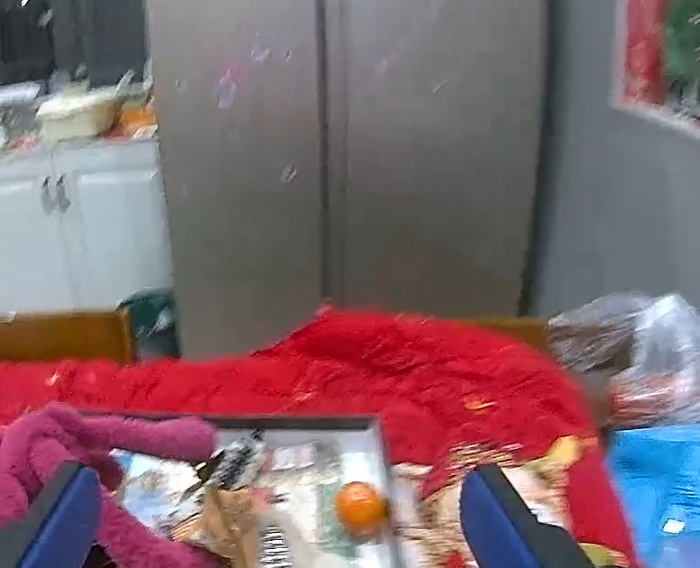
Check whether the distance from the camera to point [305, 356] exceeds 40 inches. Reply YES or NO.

NO

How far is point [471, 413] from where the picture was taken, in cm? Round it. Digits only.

48

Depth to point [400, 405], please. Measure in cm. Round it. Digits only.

50

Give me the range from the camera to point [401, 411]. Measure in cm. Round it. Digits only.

49

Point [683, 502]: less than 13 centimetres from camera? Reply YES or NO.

NO

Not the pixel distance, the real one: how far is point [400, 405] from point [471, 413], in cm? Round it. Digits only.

7

